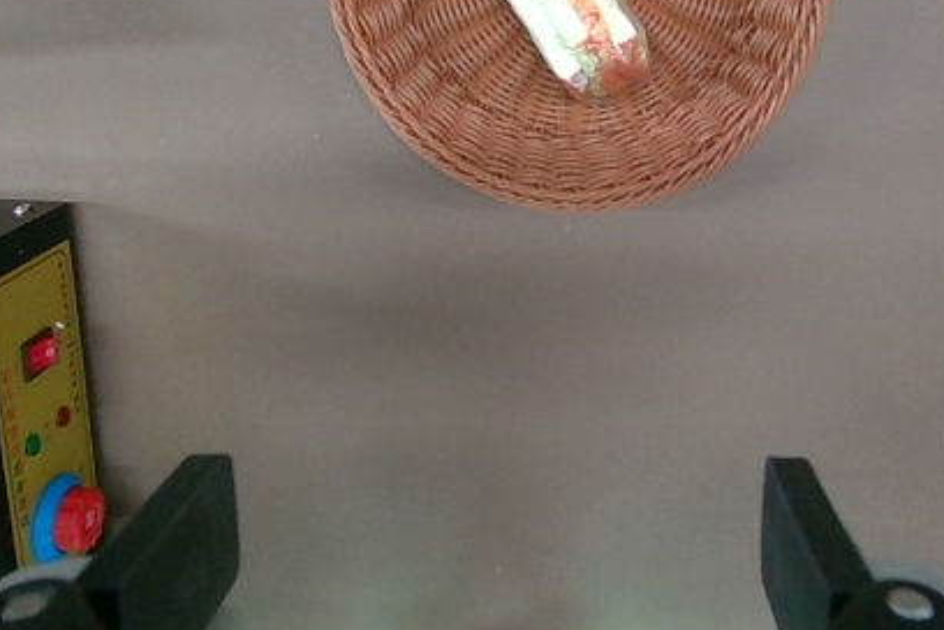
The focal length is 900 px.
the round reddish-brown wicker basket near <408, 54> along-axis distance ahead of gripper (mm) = 419
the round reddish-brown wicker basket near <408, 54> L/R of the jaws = left
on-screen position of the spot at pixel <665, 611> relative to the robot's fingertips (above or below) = below
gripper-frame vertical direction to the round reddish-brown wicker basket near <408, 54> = up
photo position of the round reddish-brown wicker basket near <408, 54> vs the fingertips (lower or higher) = higher
